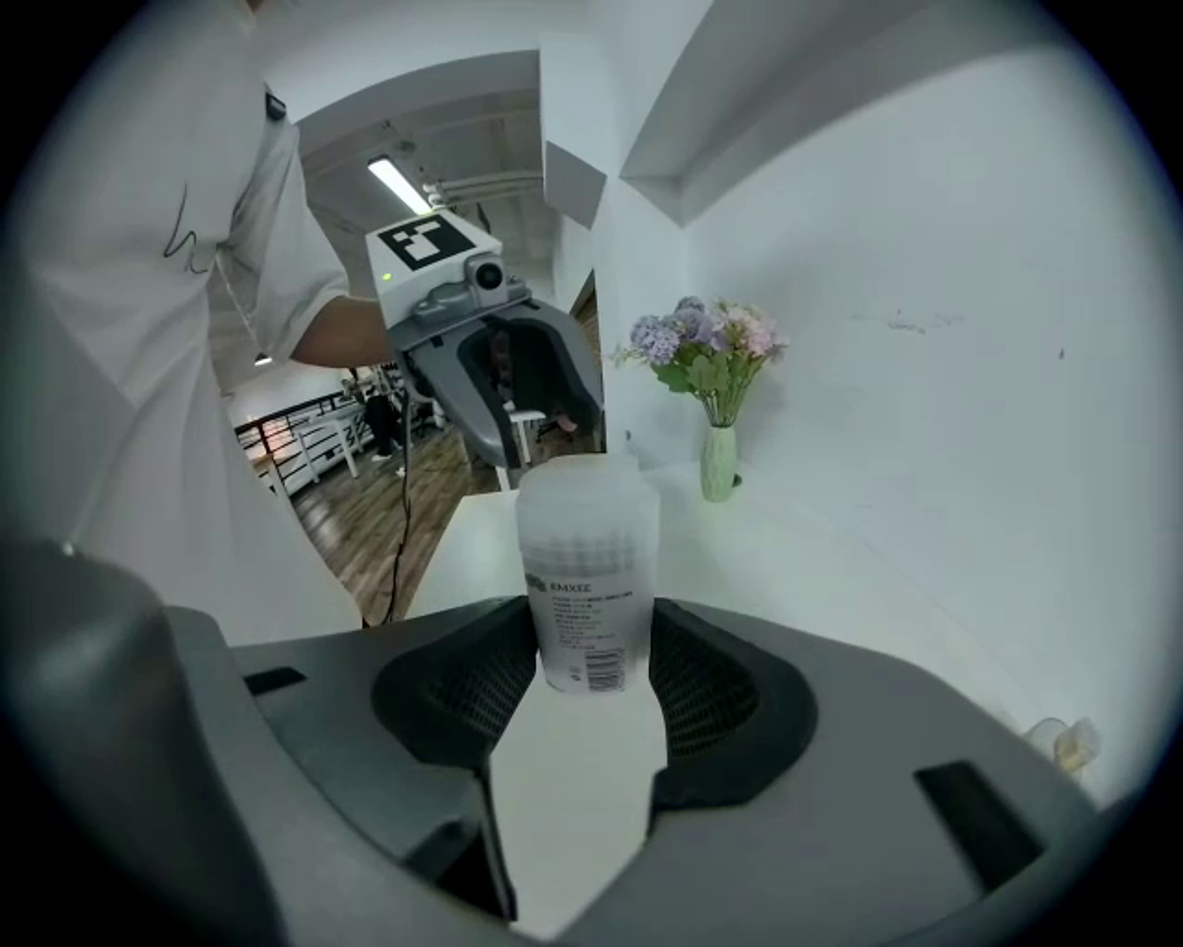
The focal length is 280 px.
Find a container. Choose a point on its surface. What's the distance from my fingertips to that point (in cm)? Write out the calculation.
Where the fingertips would meet: pixel (574, 599), depth ≈ 10.7 cm
Container: pixel (586, 583), depth ≈ 8.1 cm
Ahead = object depth − fingertip depth = 8.1 − 10.7 = -2.6 cm
Right of the fingertips ≈ 0.5 cm
Down from the fingertips ≈ -1.8 cm
Total distance = √(ahead² + right² + down²) = √((-2.6)² + 0.5² + (-1.8)²) = 3.2 cm
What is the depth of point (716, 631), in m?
0.067
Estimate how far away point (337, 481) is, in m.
3.069
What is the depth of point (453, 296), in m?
0.149
